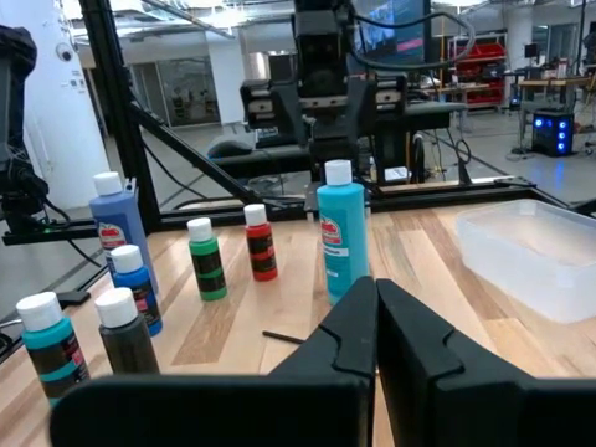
Should the TCP slide left or right to align with the white cap seen at x=37, y=308? Answer in a sentence. Answer: Aligning the TCP with the white cap seen at x=37, y=308 requires a shift to the left.
Check whether the cyan bottle seen at x=49, y=335 sits less than 20 cm away from the jaw tips. Answer: no
Tell me the up/down offset of the white cap seen at x=37, y=308 relative to the end effector's line of sight in the wrist image. Use cm. Answer in a sentence. Answer: In the gripper frame, the vertical correction needed to align with the white cap seen at x=37, y=308 is 11.7 cm down.
